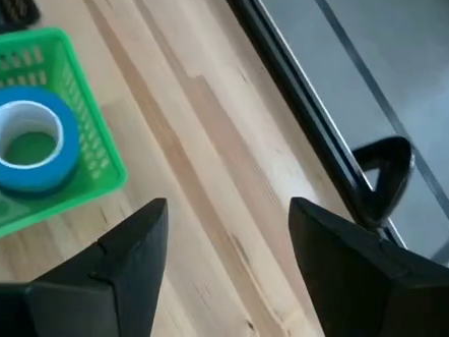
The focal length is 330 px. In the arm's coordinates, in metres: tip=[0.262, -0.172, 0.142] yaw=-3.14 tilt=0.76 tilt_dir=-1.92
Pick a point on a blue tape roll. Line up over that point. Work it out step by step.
Blue tape roll: pixel (23, 137)
Spot straight below the gripper: (152, 245)
Error right in the image ≈ -0.098 m
Error up in the image ≈ 0.069 m
Image right, in the arm's axes = (cos(yaw), sin(yaw)) = (cos(-3.14), sin(-3.14)) = (-1.000, -0.002)
Image up, in the arm's axes = (-sin(yaw), cos(yaw)) = (0.002, -1.000)
Move = error right * image right + error up * image up = -0.098 * (-1.000, -0.002) + 0.069 * (0.002, -1.000) = (0.098, -0.069) m
New position = tip + move = (0.262, -0.172) + (0.098, -0.069) = (0.360, -0.241) m
Length of the move = sqrt(0.098^2 + (-0.069)^2) = 0.120 m
Lined up already (within 0.02 m)? 0.120 >= 0.02, so no
